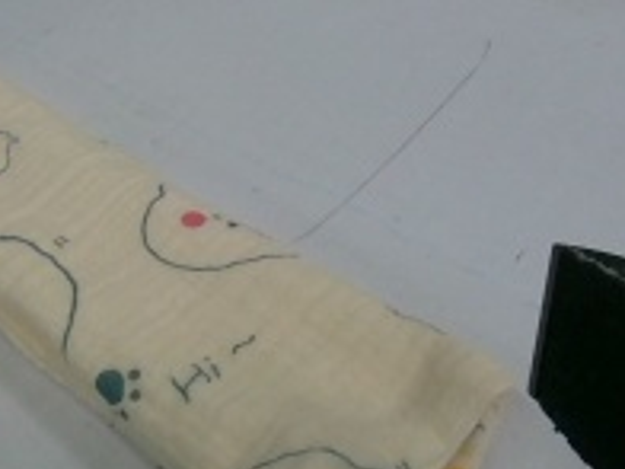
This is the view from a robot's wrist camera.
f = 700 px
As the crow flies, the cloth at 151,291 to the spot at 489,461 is 9.8 cm.
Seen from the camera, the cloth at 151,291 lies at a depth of 19.5 cm.
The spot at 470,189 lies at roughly 23.4 cm from the camera.
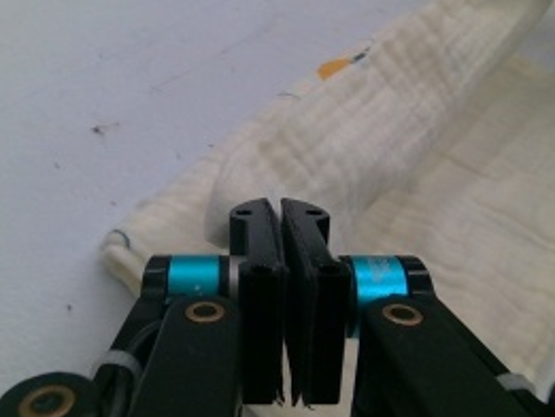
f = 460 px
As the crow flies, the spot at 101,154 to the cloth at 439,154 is 16.9 cm.
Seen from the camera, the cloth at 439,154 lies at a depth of 24.9 cm.
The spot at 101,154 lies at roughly 19.8 cm from the camera.
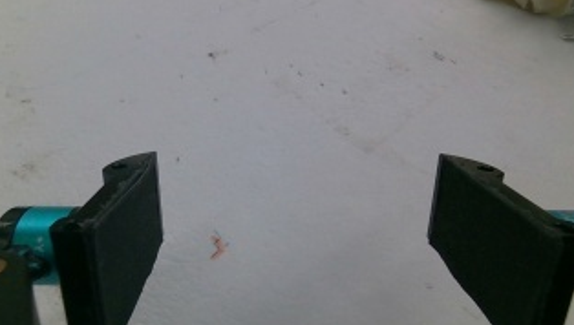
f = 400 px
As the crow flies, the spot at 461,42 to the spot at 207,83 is 17.4 cm.
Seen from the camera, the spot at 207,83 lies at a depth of 23.9 cm.
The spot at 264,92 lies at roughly 23.6 cm from the camera.
